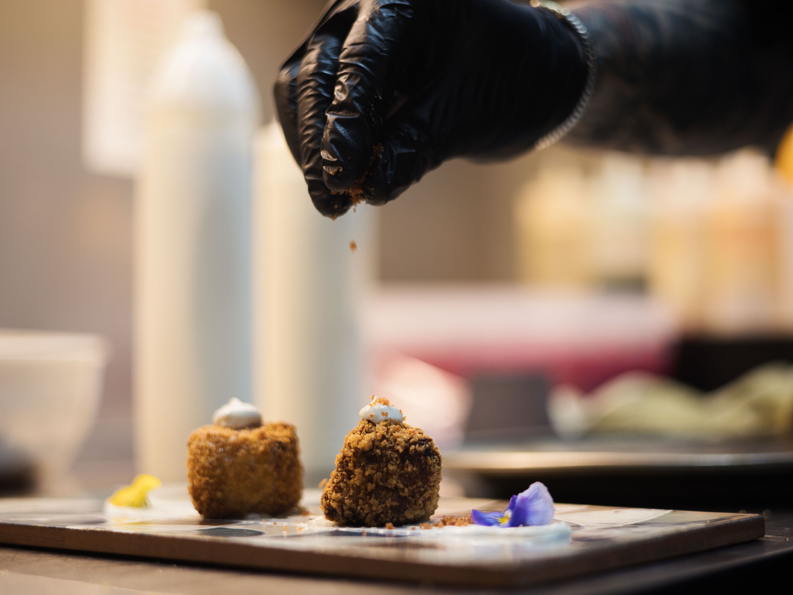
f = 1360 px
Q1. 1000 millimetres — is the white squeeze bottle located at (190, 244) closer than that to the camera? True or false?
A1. true

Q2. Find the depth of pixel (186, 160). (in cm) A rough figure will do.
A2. ~76 centimetres

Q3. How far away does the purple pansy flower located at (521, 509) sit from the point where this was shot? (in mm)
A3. ~511 millimetres

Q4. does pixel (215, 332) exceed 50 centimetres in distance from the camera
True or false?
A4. true

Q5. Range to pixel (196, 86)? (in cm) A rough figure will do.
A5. ~76 centimetres

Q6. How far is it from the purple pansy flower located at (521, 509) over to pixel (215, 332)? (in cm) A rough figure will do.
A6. ~29 centimetres

